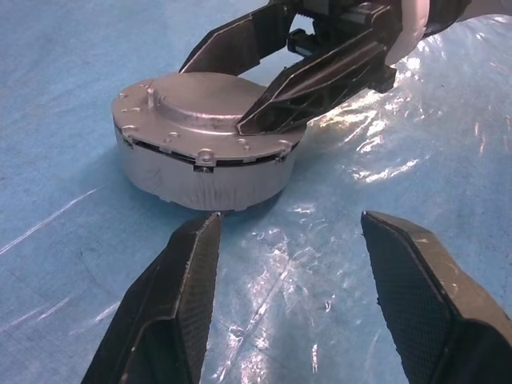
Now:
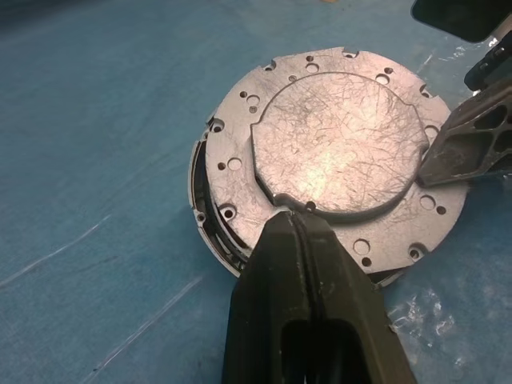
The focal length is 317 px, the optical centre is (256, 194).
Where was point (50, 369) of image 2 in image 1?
out of view
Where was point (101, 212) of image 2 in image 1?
out of view
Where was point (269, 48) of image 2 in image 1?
[164, 12]
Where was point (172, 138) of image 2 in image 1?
[62, 82]
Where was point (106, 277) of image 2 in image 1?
out of view
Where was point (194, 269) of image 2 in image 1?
[79, 188]
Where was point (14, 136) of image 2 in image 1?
out of view
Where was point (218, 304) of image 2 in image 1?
[99, 212]
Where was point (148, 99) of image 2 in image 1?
[37, 44]
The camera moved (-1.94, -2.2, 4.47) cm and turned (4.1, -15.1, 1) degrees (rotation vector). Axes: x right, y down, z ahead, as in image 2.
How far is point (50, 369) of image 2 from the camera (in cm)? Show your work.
Match in image 1: out of view, so can't triangulate
Depth ≈ 11.3 cm
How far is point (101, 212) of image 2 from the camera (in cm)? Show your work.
Match in image 1: out of view, so can't triangulate
Depth ≈ 15.6 cm
